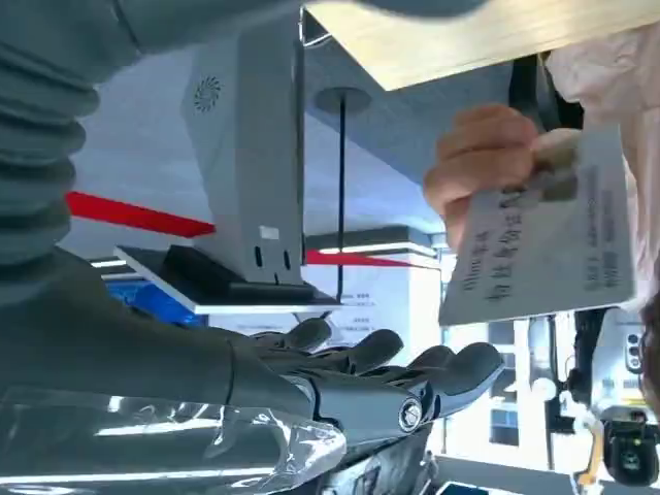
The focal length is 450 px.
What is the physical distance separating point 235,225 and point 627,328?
54.11 inches

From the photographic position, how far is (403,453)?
316.1 centimetres

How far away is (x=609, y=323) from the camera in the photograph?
1513 millimetres

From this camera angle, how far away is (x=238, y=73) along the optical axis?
1.115 metres

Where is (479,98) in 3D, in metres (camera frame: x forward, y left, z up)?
(2.358, -0.808, 0.808)

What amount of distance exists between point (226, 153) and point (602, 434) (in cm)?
157.1

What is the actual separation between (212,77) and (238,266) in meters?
0.492

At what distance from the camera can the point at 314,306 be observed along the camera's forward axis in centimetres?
114.1

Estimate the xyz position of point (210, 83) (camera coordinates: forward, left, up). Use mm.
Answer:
(1146, 297, 413)

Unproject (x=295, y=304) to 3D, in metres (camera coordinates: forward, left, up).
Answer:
(1.078, 0.081, -0.137)

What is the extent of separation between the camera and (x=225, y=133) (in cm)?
110.0

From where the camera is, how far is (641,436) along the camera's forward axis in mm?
1488

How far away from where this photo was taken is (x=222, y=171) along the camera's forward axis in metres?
1.090

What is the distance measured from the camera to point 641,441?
1.486 metres

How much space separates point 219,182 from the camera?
42.94 inches
